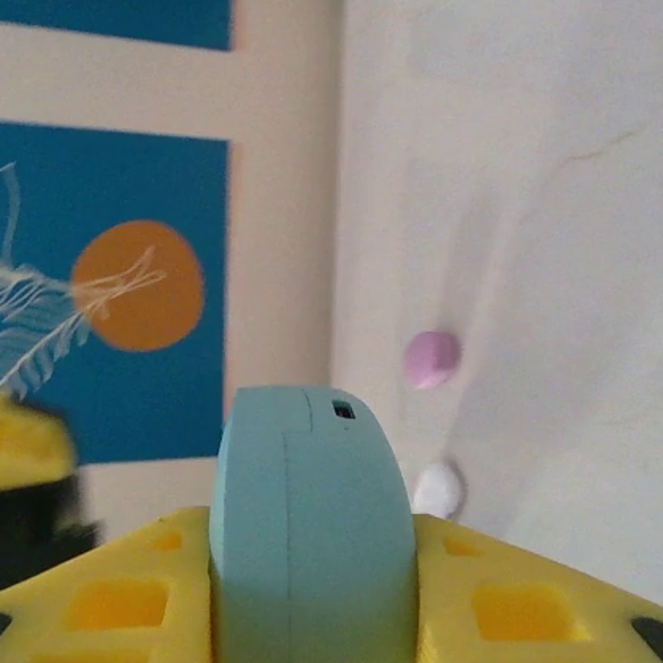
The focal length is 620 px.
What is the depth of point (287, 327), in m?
0.842
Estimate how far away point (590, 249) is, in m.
0.377
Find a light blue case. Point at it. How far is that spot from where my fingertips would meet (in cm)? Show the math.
Where the fingertips would meet: pixel (318, 547), depth ≈ 9.4 cm
Light blue case: pixel (310, 514), depth ≈ 7.6 cm
Ahead = object depth − fingertip depth = 7.6 − 9.4 = -1.8 cm
Right of the fingertips ≈ -0.1 cm
Down from the fingertips ≈ -1.1 cm
Straight-line distance = √(ahead² + right² + down²) = √((-1.8)² + (-0.1)² + (-1.1)²) = 2.1 cm
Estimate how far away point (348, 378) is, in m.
0.754
